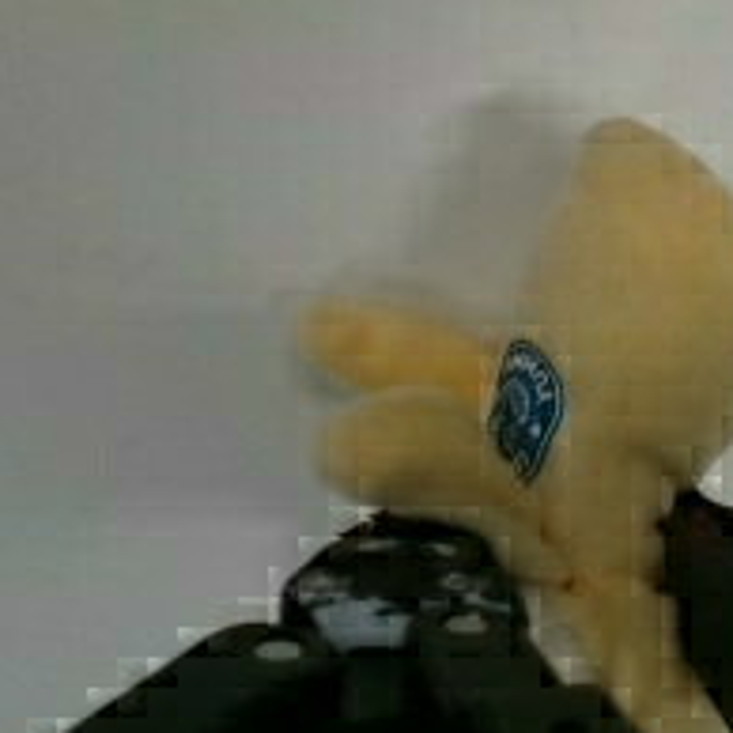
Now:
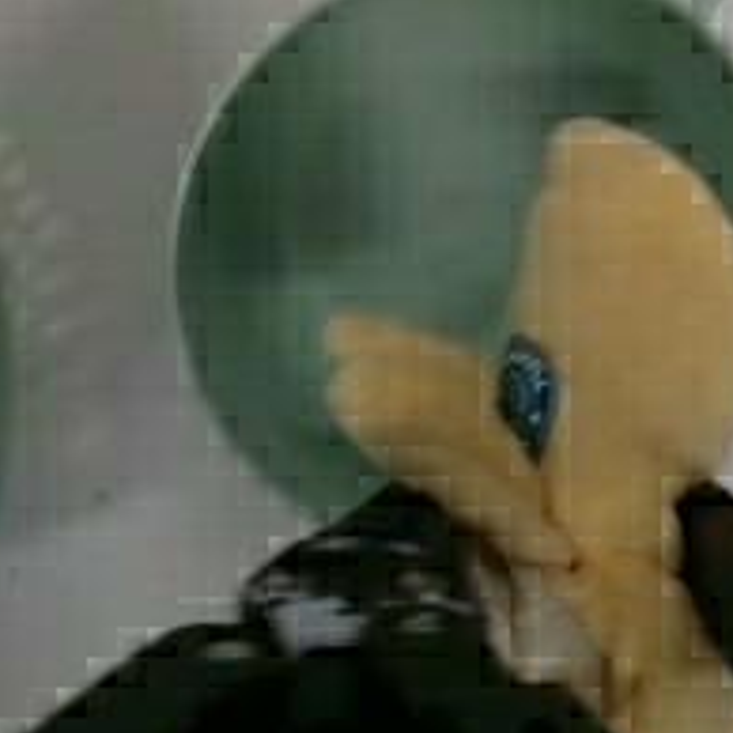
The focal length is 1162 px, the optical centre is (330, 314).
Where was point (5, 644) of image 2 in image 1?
out of view
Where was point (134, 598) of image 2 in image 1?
out of view
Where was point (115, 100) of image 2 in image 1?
out of view
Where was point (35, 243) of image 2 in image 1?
out of view
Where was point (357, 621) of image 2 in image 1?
on the gripper
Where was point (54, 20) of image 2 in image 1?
out of view
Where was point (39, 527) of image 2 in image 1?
out of view
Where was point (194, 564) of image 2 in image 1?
out of view
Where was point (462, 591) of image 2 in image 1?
on the gripper
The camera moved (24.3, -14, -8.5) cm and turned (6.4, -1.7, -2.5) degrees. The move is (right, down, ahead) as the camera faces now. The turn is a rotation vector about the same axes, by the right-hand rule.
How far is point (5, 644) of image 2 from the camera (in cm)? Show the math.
Match in image 1: out of view, so can't triangulate
Estimated depth ≈ 28.2 cm
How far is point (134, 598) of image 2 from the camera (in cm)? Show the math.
Match in image 1: out of view, so can't triangulate
Estimated depth ≈ 27.9 cm
